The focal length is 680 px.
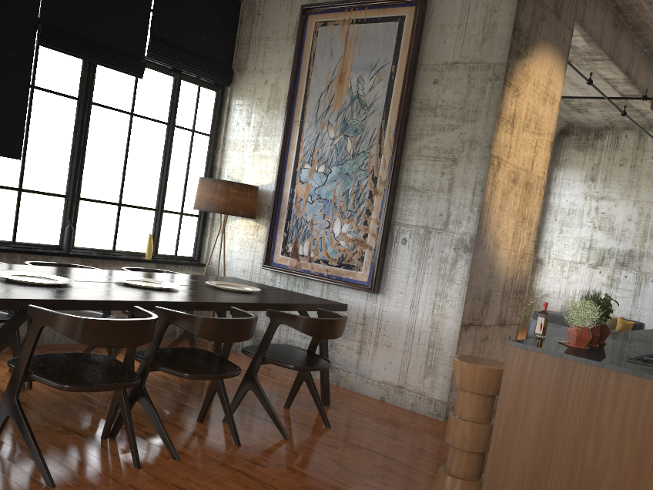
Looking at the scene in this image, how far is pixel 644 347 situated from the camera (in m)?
4.35

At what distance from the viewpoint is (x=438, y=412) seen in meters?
6.71

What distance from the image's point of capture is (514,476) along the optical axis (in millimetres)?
3516

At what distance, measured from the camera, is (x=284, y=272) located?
312 inches

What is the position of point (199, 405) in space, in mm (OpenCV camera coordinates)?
(-1112, 1400, 5886)

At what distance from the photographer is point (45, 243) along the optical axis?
7.24 metres

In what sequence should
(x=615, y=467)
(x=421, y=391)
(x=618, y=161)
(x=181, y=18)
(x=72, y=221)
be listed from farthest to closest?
(x=618, y=161), (x=181, y=18), (x=72, y=221), (x=421, y=391), (x=615, y=467)

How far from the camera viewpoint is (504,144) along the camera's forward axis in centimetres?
681

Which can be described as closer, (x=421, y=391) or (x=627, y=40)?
(x=421, y=391)

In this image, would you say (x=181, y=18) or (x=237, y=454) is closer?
(x=237, y=454)

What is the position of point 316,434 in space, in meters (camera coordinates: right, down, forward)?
(-0.09, 1.57, 5.59)

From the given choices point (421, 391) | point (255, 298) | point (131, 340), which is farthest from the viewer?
point (421, 391)

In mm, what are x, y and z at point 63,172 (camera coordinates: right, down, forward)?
(-2791, -761, 7303)

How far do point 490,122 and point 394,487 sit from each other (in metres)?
3.65

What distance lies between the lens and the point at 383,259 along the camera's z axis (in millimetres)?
7200

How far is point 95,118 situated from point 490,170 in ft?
13.9

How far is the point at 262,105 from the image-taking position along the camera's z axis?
8515mm

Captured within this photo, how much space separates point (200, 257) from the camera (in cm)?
894

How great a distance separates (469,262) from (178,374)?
3234 millimetres

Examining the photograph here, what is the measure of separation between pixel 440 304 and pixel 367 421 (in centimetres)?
141

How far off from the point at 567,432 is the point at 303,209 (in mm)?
4943

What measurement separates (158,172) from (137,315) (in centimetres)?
410
